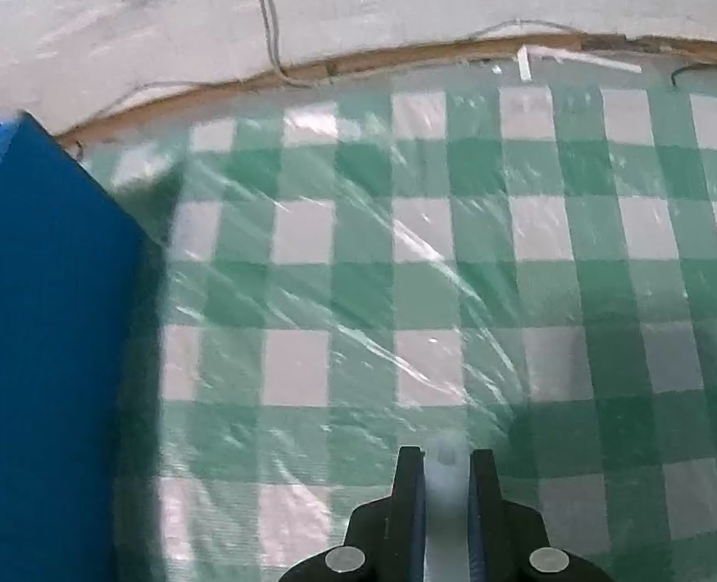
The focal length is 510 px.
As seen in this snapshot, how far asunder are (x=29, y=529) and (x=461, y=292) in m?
0.217

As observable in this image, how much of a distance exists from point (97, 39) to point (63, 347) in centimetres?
76.3

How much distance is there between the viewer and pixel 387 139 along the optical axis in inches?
10.13

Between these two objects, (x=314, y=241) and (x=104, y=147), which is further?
(x=104, y=147)

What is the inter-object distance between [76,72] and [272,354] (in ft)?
2.786

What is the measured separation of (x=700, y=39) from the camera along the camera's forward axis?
693 millimetres

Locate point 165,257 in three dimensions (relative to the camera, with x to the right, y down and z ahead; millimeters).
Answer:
(-100, -18, 246)

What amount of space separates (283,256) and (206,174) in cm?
7.0

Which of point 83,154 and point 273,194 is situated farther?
point 83,154

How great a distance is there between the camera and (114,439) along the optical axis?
22.2 centimetres

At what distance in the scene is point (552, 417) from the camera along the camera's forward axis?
20.2 centimetres

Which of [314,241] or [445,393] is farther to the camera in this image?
[314,241]

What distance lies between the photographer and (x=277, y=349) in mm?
223

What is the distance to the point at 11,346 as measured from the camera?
0.534 ft

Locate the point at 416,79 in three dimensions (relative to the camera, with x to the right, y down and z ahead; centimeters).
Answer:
(8.7, -35.5, 78.7)

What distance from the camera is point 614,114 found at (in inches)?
9.53

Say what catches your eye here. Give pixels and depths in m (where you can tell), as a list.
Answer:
- pale soft strip (448,518)
- blue box (34,371): 0.174 m

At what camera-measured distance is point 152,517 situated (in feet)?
0.639
